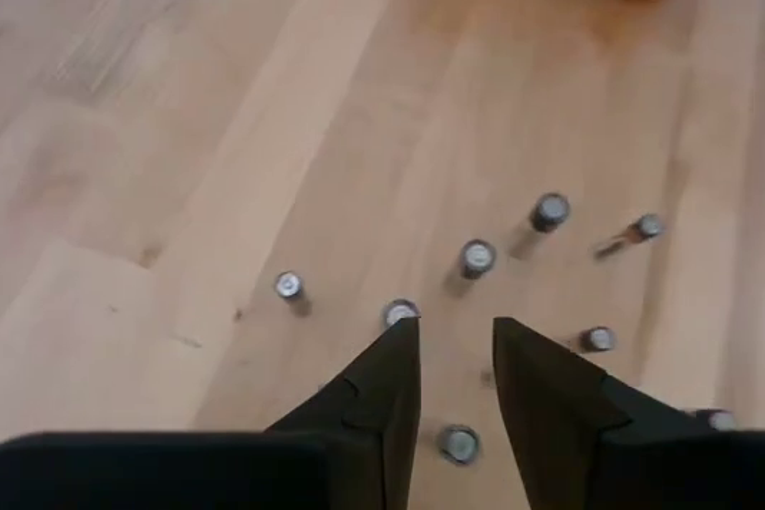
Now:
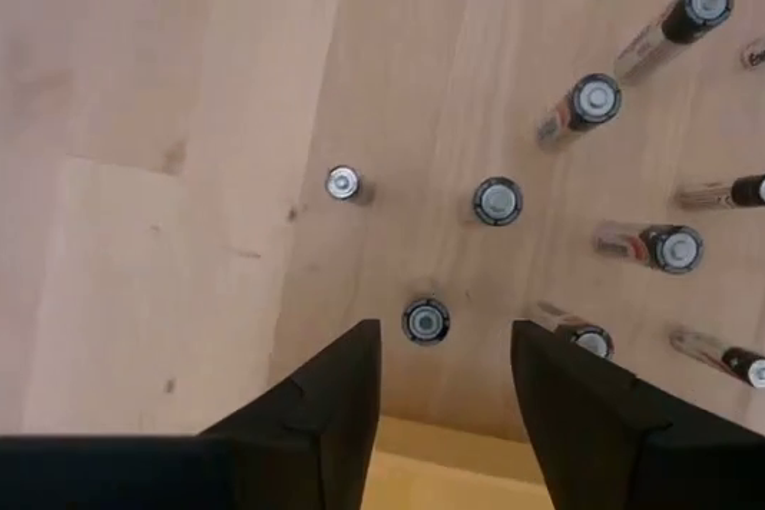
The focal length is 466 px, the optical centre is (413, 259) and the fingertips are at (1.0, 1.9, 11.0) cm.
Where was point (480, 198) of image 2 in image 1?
[387, 313]
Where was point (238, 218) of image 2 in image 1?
[190, 311]
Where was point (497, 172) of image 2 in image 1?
[406, 297]
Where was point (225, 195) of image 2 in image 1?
[185, 290]
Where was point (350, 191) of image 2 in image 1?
[293, 291]
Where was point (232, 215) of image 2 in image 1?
[186, 307]
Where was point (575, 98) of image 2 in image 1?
[464, 253]
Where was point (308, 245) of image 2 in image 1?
[245, 343]
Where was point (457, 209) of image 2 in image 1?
[375, 330]
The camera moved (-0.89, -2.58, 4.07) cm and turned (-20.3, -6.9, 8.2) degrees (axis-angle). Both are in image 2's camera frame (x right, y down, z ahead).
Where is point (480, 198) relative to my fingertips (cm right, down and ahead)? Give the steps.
In image 1: (387, 313)
Lens distortion: small
Corrected for the turn = (387, 313) rotated by (20.3, 6.9, -8.2) degrees = (440, 145)
Disparity in y = 145 - 198 = -53 px
Pixels from centre = 145 - 259 = -114 px
Depth = (focal length * move down - pixels from centre * move ahead) / disparity = (466 * (-2.58) - (-114) * 4.07) / (-53) = (-1202.28 - (-463.98)) / (-53) = -738.3 / (-53) = 13.9 cm
Right of the camera = (x - centre x) * depth / focal length = (480 - 413) * 13.9 / 466 = 2.0 cm
Down from the camera = (y - centre y) * depth / focal length = (198 - 259) * 13.9 / 466 = -1.8 cm
From the fingertips = (right, down, depth) - fingertips = (2.0, -1.8, 13.9) - (1.0, 1.9, 11.0) = (1.0, -3.7, 2.9) cm
Between the fingers? no
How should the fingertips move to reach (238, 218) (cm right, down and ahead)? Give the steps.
In image 1: (190, 311)
Lens distortion: small
Corrected for the turn = (190, 311) rotated by (20.3, 6.9, -8.2) degrees = (251, 172)
Disparity in y = 172 - 218 = -46 px
Pixels from centre = 172 - 259 = -87 px
Depth = (focal length * move down - pixels from centre * move ahead) / disparity = (466 * (-2.58) - (-87) * 4.07) / (-46) = (-1202.28 - (-354.09)) / (-46) = -848.19 / (-46) = 18.4 cm
Right of the camera = (x - centre x) * depth / focal length = (238 - 413) * 18.4 / 466 = -6.9 cm
Down from the camera = (y - centre y) * depth / focal length = (218 - 259) * 18.4 / 466 = -1.6 cm
From the fingertips = (right, down, depth) - fingertips = (-6.9, -1.6, 18.4) - (1.0, 1.9, 11.0) = (-7.9, -3.5, 7.4) cm
Between the fingers? no
